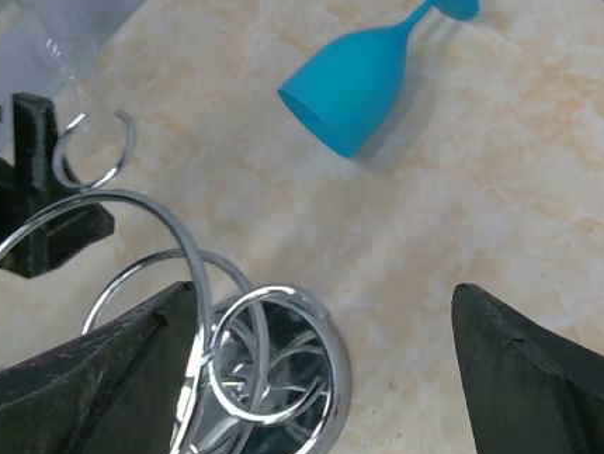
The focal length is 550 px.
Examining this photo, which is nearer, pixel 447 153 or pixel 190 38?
pixel 447 153

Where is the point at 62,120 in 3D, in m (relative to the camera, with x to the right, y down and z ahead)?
(-0.256, -0.114, 0.602)

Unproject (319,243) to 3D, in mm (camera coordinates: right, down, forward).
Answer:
(15, 14, 466)

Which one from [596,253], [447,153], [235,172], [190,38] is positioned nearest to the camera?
[596,253]

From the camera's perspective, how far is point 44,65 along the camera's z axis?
578mm

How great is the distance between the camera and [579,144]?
420 millimetres

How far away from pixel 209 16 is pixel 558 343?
0.559 m

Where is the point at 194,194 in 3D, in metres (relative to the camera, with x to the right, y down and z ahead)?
(-0.099, -0.030, 0.521)

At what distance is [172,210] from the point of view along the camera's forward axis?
0.524 metres

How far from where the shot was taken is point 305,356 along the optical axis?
1.393ft

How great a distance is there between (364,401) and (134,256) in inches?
9.89

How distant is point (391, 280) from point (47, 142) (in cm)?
26.3

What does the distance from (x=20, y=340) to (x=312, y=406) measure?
0.985 feet

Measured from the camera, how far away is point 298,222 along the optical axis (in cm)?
47.8

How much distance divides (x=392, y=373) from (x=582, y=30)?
326 mm

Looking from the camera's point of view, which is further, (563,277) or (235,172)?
(235,172)

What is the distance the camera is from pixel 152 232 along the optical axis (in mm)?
523

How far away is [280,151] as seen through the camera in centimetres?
50.5

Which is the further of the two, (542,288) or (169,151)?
(169,151)

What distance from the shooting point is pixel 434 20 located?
494 mm

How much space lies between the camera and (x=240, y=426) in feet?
1.327

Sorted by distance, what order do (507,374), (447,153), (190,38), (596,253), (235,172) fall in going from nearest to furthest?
(507,374)
(596,253)
(447,153)
(235,172)
(190,38)

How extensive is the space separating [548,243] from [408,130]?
0.150 m
